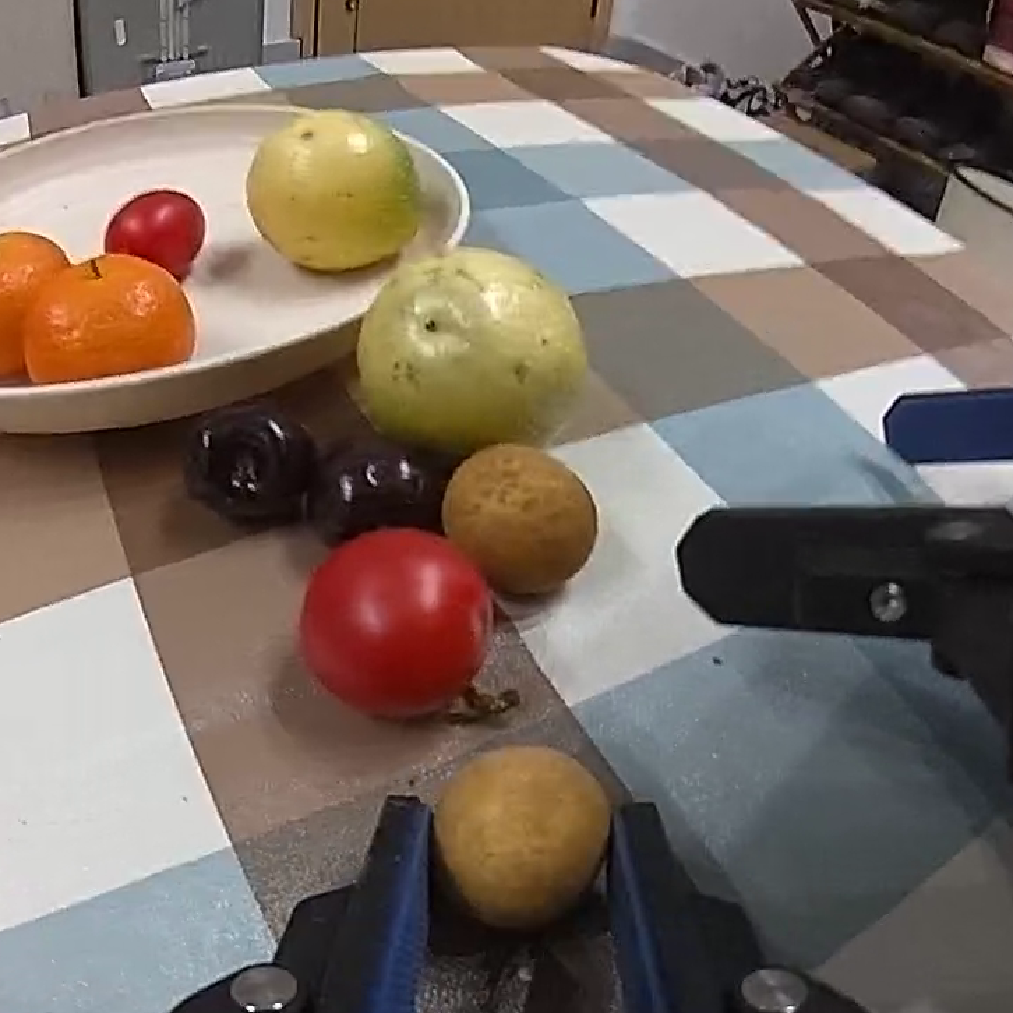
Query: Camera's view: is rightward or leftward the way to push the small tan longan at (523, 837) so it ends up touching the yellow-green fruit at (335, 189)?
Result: leftward
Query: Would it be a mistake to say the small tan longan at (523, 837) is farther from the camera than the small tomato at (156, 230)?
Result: yes
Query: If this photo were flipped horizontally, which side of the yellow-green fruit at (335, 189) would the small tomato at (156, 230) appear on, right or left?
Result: right
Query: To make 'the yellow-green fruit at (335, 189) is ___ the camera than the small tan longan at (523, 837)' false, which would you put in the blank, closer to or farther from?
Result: closer to
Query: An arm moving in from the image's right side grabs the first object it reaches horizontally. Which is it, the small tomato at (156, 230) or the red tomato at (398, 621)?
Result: the red tomato
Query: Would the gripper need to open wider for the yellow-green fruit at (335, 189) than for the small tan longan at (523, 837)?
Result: yes
